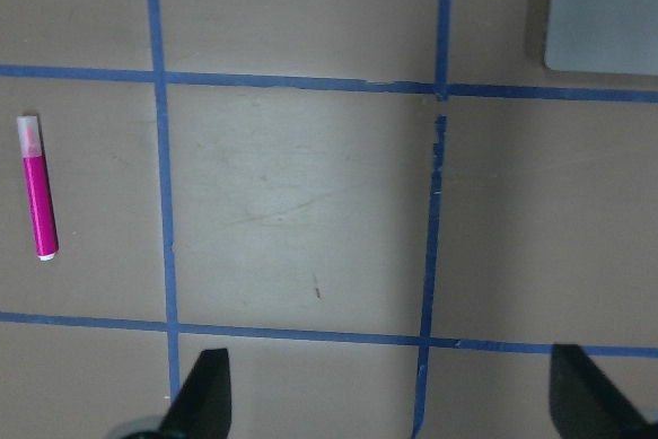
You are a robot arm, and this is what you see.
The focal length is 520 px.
Up or down from the gripper's aim in the wrist cam: how far to the pen at (36,189) in cm? Reply in plain English.

It's 0.9 cm up.

What's the horizontal offset of the pen at (36,189) from the tool tip in this view in cm? Reply in plain English.

Something like 28.0 cm to the left.

Compute the distance along the gripper's forward axis from the finger tips to the pen at (36,189). (in cm) Reply in plain English.

Close to 28.9 cm.

